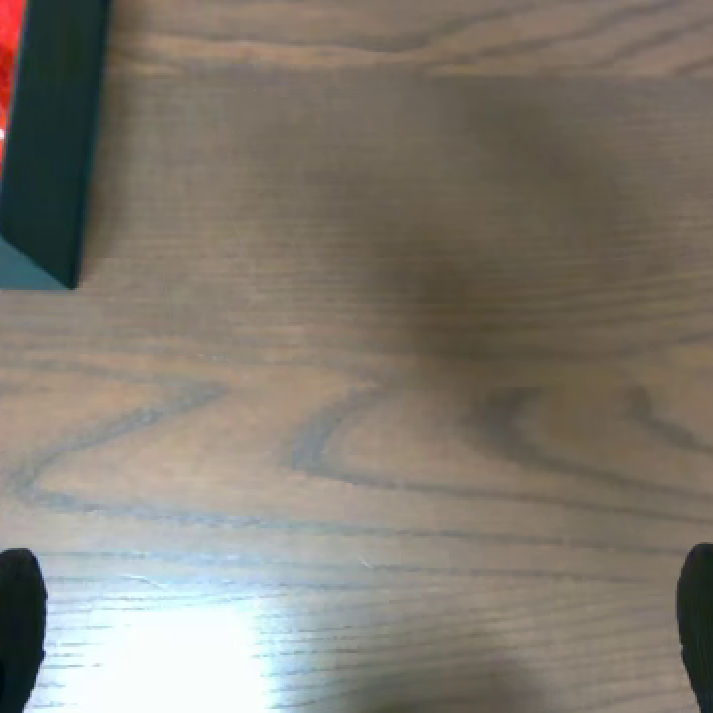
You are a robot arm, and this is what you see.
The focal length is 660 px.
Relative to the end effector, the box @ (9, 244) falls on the left.
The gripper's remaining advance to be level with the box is 0.184 metres.
